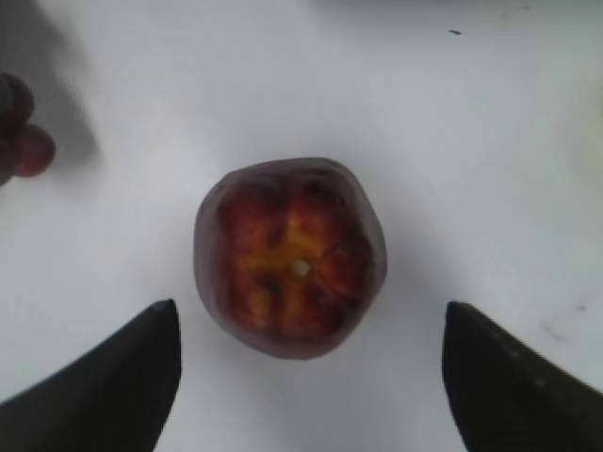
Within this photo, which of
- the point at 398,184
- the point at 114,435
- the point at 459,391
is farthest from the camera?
the point at 398,184

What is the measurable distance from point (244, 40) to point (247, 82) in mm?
18

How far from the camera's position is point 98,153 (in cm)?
20.5

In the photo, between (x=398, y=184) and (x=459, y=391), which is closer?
(x=459, y=391)

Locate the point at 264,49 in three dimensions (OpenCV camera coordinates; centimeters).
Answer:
(-1.7, -7.4, 21.3)

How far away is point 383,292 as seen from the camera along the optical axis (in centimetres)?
23.6

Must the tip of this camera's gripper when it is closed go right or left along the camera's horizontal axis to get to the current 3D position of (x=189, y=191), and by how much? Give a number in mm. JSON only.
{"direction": "left", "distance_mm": 54}

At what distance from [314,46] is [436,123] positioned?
7.1 centimetres

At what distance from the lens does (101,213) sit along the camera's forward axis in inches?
8.22

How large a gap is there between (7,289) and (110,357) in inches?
5.91

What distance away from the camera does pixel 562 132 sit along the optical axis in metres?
0.24

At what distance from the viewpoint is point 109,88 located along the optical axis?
0.20 m

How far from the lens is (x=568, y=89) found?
9.47 inches

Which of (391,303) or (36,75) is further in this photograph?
(391,303)

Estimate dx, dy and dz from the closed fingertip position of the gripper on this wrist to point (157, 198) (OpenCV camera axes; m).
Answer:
(-0.068, -0.037, 0.091)

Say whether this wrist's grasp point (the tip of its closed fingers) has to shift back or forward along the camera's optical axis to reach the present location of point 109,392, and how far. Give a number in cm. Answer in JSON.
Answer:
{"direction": "back", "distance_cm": 3.9}

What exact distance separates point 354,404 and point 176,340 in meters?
0.15

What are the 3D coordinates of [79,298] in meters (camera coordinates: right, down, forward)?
(-0.100, 0.040, 0.211)

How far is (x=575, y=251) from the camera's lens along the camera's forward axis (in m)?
0.25

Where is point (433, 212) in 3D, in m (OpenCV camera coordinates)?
(0.067, 0.001, 0.236)

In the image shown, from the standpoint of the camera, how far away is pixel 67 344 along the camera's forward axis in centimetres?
21.3

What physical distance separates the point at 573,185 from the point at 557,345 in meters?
0.09

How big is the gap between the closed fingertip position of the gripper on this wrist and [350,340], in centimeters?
12.2

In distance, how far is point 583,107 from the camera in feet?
0.80

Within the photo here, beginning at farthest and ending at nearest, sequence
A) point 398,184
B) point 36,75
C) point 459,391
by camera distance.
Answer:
point 398,184
point 36,75
point 459,391

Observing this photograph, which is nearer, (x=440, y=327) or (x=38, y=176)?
(x=38, y=176)

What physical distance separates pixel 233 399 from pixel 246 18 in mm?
181
